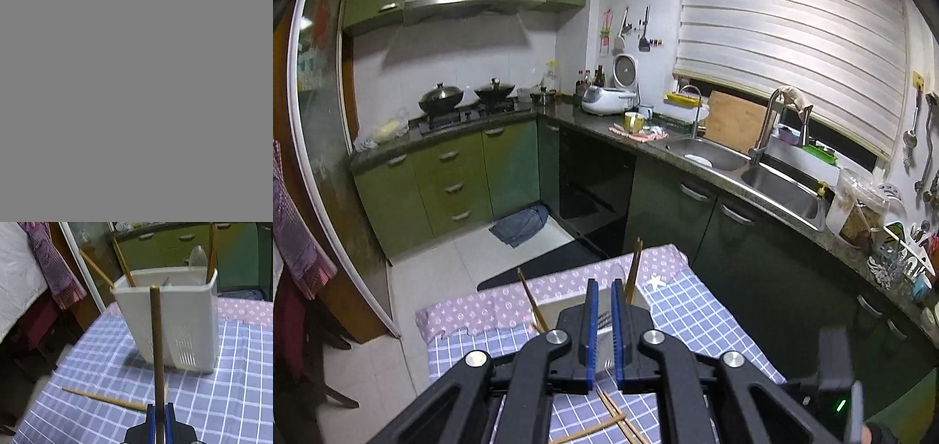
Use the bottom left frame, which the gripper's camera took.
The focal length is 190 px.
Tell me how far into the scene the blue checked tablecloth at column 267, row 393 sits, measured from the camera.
22.5 centimetres
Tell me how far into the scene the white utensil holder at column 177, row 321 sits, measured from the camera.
24.7 centimetres
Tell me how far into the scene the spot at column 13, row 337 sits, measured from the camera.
126.0 centimetres
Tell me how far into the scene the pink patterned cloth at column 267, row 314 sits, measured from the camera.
35.3 centimetres
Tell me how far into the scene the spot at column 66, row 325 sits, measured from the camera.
162.3 centimetres
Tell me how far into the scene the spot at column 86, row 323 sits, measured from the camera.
155.8 centimetres
